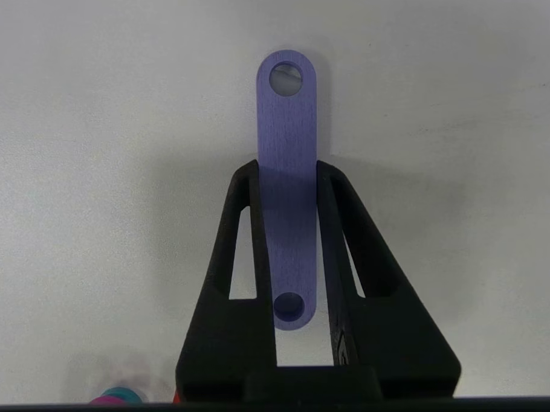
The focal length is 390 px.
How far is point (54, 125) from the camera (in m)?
0.13
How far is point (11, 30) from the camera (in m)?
0.12
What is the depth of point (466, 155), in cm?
12.3
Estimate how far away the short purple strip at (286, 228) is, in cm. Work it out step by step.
True span ≈ 8.4 cm
Edge pixels: (286, 50), (286, 330)
Span in pixels = 330 - 50 = 280 px
Depth = focal length · true span / span in pixels = 390 · 8.4 / 280 = 11.7 cm
